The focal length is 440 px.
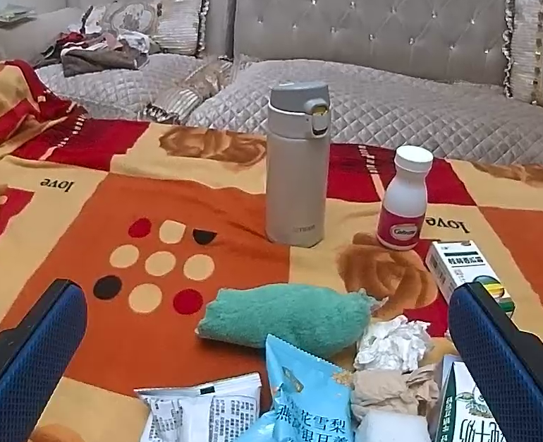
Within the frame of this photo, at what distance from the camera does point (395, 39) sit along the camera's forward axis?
59.53 inches

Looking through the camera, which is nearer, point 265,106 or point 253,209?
point 253,209

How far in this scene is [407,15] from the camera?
57.40 inches

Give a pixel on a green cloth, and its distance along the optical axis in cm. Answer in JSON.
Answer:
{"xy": [285, 314], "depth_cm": 32.0}

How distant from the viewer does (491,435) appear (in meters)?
0.213

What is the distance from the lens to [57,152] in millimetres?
627

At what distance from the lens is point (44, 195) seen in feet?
1.723

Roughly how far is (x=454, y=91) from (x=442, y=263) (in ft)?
3.861

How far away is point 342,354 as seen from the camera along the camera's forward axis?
1.116 feet

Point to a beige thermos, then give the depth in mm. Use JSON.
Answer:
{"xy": [297, 162], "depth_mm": 412}

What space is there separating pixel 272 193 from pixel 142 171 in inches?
9.21

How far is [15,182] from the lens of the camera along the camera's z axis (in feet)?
1.784

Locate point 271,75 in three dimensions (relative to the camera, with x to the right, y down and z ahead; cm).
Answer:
(0.1, -47.9, 137.9)

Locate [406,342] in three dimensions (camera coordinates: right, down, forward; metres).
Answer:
(0.105, 0.096, 0.320)

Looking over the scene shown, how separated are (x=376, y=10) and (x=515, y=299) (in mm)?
1409

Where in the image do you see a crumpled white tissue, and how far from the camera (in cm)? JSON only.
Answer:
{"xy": [391, 335], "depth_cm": 33.3}

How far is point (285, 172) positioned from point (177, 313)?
169 millimetres

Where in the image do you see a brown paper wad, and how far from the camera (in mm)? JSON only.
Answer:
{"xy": [391, 388], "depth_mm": 269}

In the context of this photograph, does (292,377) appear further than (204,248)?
No

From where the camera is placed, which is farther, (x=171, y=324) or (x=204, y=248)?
(x=204, y=248)

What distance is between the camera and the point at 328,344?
1.034 feet

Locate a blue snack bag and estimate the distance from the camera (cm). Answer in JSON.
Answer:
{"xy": [295, 434], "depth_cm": 24.0}

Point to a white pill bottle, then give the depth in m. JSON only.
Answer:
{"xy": [405, 198], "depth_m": 0.438}
